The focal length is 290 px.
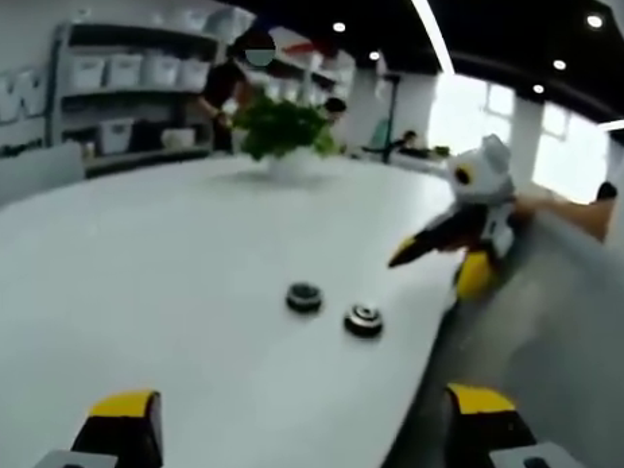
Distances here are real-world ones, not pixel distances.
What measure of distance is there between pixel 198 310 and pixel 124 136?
91.41 inches

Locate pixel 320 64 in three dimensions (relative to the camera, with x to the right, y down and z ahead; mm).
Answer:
(144, -2403, 3535)

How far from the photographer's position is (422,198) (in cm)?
101.0

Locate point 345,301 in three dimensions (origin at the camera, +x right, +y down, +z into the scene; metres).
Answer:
(0.043, 0.084, 0.350)

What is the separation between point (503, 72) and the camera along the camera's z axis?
366.8cm

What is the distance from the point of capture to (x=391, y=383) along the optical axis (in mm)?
231

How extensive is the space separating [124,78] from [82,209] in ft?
5.71

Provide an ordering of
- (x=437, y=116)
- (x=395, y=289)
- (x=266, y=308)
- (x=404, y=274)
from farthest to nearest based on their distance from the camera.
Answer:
(x=437, y=116)
(x=404, y=274)
(x=395, y=289)
(x=266, y=308)

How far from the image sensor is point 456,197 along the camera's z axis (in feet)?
1.08

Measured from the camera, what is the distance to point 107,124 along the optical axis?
173.3cm

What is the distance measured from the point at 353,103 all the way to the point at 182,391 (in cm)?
556.6

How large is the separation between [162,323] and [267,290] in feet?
0.45

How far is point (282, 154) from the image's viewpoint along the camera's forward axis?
900mm

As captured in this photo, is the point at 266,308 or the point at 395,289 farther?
the point at 395,289

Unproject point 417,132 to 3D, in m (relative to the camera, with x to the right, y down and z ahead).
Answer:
(1.915, -1.862, 4.752)

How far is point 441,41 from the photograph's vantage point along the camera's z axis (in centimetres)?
305.3

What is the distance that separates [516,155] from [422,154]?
1948 mm

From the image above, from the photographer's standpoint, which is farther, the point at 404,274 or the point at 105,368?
the point at 404,274

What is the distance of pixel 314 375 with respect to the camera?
0.767 ft

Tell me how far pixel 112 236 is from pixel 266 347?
389mm

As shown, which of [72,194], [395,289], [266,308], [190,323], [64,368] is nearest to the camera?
[64,368]

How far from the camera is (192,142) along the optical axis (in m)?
2.51

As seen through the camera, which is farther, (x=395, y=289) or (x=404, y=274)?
(x=404, y=274)
